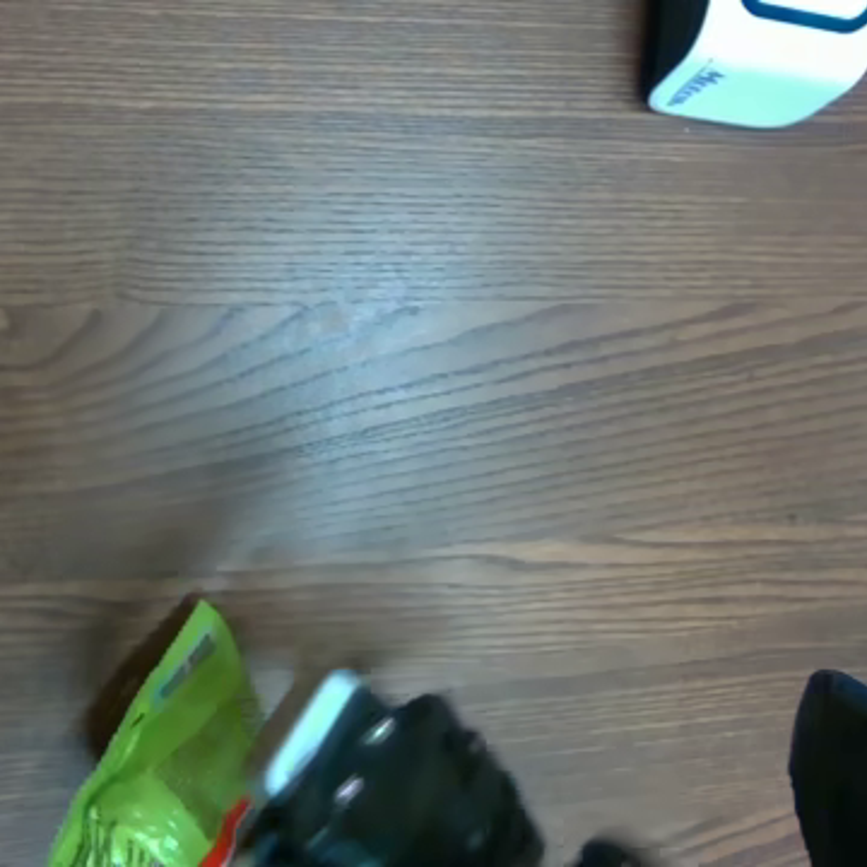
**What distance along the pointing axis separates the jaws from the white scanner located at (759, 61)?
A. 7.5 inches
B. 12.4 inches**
B

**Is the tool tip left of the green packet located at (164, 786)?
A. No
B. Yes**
A

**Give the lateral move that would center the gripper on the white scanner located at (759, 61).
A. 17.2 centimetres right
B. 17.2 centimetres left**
A

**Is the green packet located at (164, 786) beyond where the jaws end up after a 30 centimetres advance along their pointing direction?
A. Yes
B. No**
B

